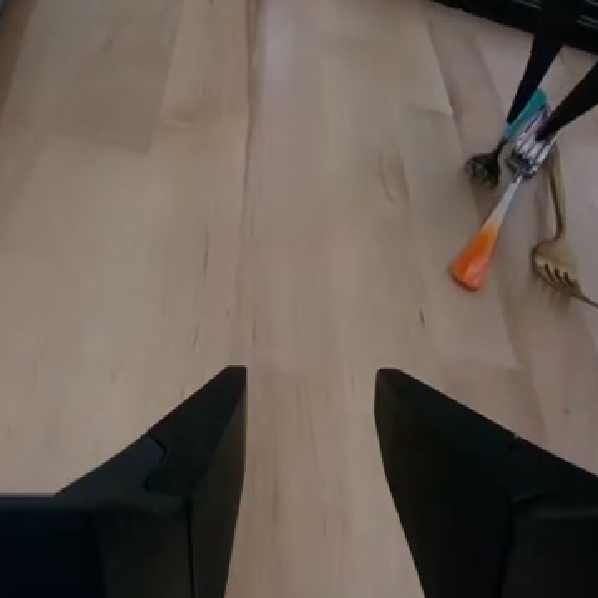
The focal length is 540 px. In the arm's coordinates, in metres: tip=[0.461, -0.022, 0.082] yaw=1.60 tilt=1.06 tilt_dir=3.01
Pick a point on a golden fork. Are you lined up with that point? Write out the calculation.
Golden fork: at (558, 249)
Spot straight below the gripper: (231, 525)
Error right in the picture ~ 0.178 m
Error up in the picture ~ 0.159 m
Picture right, in the arm's axes = (cos(yaw), sin(yaw)) = (cos(1.60), sin(1.60)) = (-0.029, 1.000)
Picture up, in the arm's axes = (-sin(yaw), cos(yaw)) = (-1.000, -0.029)
Move = error right * picture right + error up * picture up = 0.178 * (-0.029, 1.000) + 0.159 * (-1.000, -0.029) = (-0.164, 0.173) m
Goal = tip + move = (0.461, -0.022) + (-0.164, 0.173) = (0.297, 0.151) m
Length of the move = sqrt((-0.164)**2 + 0.173**2) = 0.238 m
Lined up (within 0.02 m)? 0.238 >= 0.02, so no
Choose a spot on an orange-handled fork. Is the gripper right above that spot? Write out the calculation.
Orange-handled fork: at (490, 226)
Spot straight below the gripper: (231, 525)
Error right in the picture ~ 0.133 m
Error up in the picture ~ 0.163 m
Picture right, in the arm's axes = (cos(yaw), sin(yaw)) = (cos(1.60), sin(1.60)) = (-0.029, 1.000)
Picture up, in the arm's axes = (-sin(yaw), cos(yaw)) = (-1.000, -0.029)
Move = error right * picture right + error up * picture up = 0.133 * (-0.029, 1.000) + 0.163 * (-1.000, -0.029) = (-0.167, 0.128) m
Goal = tip + move = (0.461, -0.022) + (-0.167, 0.128) = (0.294, 0.106) m
Length of the move = sqrt((-0.167)**2 + 0.128**2) = 0.210 m
Lined up (within 0.02 m)? 0.210 >= 0.02, so no
